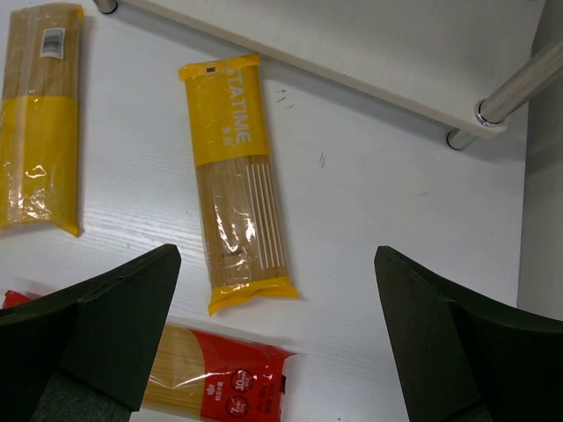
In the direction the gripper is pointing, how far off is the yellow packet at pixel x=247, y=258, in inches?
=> Approximately 4.0 in.
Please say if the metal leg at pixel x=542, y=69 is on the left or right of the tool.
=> My answer: right.
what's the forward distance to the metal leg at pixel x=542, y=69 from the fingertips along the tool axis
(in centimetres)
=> 16.8 cm more.
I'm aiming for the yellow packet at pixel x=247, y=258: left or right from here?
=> I'd say left.
